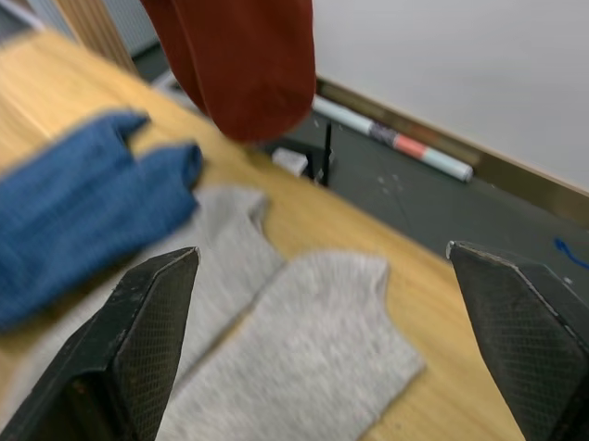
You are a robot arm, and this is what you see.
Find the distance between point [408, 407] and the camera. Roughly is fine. about 178 mm
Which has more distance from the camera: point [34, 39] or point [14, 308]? point [34, 39]
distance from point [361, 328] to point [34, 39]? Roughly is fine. about 508 mm
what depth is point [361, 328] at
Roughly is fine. about 200 mm
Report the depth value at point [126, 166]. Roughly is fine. about 276 mm
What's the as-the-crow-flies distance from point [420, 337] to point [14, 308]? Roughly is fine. about 228 mm
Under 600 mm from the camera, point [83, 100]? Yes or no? yes
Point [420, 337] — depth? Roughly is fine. about 196 mm
